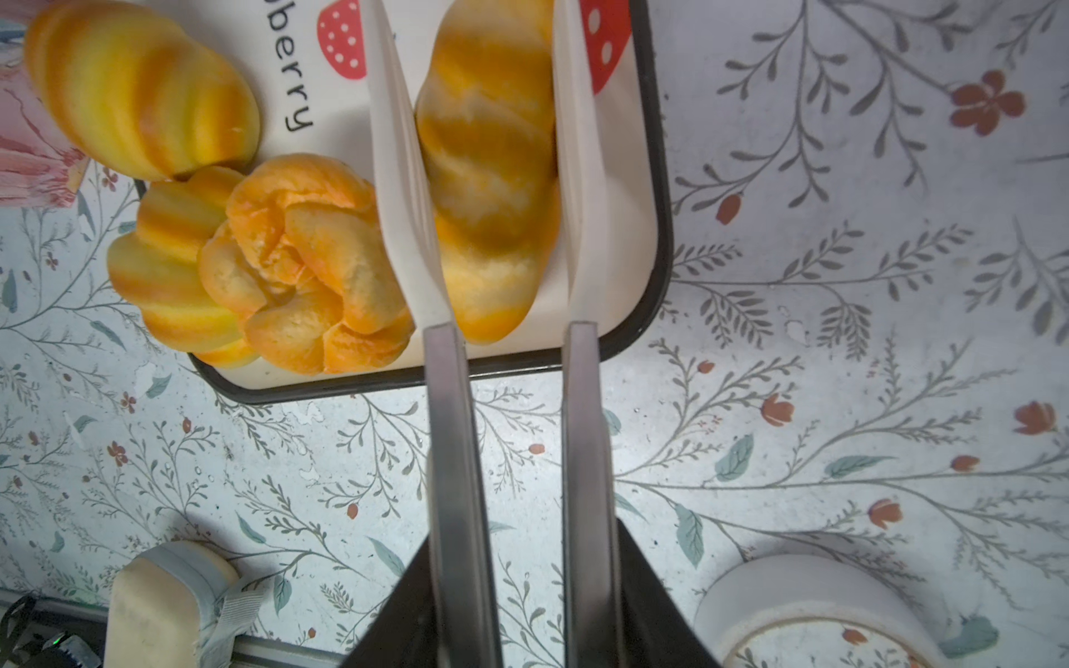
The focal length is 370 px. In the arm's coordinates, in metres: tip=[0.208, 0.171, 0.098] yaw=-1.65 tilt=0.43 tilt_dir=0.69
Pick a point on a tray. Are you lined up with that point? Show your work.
Tray: at (265, 38)
Going straight down, the gripper lands at: (582, 409)
Error right in the image ≈ -0.157 m
Error up in the image ≈ 0.165 m
Image right, in the arm's axes = (cos(yaw), sin(yaw)) = (cos(-1.65), sin(-1.65)) = (-0.079, -0.997)
Image up, in the arm's axes = (-sin(yaw), cos(yaw)) = (0.997, -0.079)
Move = error right · image right + error up · image up = -0.157 · (-0.079, -0.997) + 0.165 · (0.997, -0.079) = (0.177, 0.143) m
Target = tip + move = (0.208, 0.171) + (0.177, 0.143) = (0.385, 0.314) m
Distance to move = √(0.177² + 0.143²) = 0.228 m
Lined up (within 0.02 m)? 0.228 ≥ 0.02, so no
